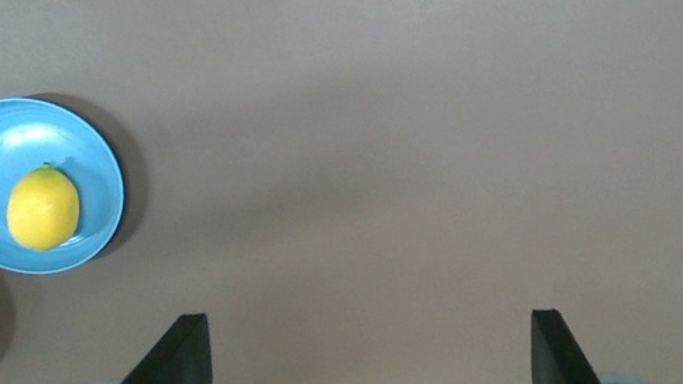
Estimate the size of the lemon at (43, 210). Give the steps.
Actual span ≈ 7.5 cm
Opposite edges: (17, 184), (70, 237)
Span in the image = √((70 - 17)² + (237 - 184)²) = 75 px
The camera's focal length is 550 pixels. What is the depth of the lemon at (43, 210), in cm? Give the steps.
Depth = focal length × actual span / span in the image = 550 × 7.5 / 75 = 55.0 cm
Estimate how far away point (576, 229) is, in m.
0.644
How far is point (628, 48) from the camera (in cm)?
60.4
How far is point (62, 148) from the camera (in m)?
0.593
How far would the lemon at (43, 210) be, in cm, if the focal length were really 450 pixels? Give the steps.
Depth = focal length × actual span / span in the image = 450 × 7.5 / 75 = 45.0 cm
